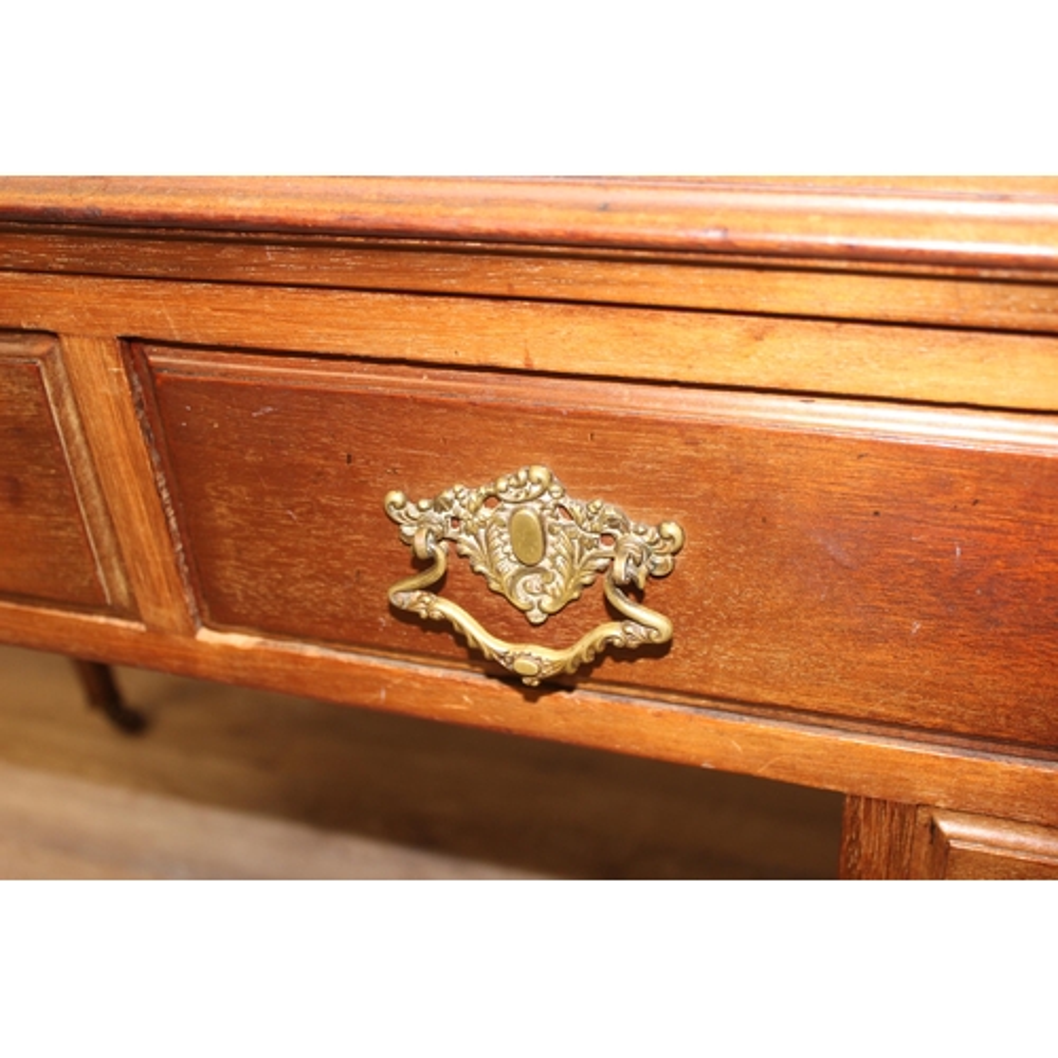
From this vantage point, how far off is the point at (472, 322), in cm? roughly 55.4cm
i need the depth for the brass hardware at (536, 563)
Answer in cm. roughly 58.1cm
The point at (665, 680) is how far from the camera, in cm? roughly 59.9cm
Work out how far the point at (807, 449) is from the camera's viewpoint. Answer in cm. roughly 54.1cm
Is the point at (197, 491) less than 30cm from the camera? no
